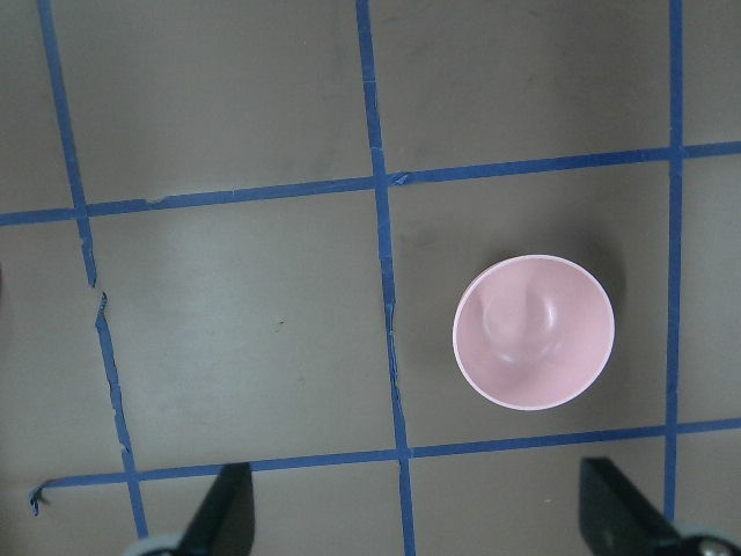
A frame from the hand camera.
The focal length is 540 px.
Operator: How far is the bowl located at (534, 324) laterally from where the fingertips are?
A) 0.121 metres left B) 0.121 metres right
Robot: B
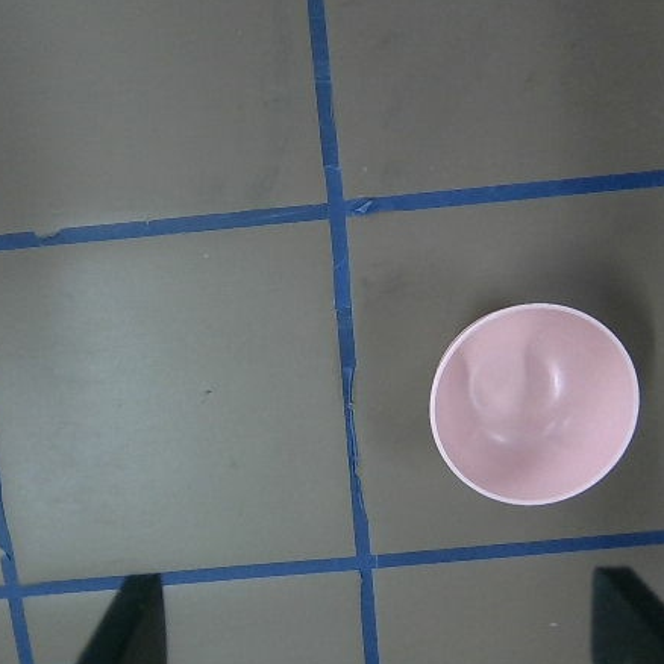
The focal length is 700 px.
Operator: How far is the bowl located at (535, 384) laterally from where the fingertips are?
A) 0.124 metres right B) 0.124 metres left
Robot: A
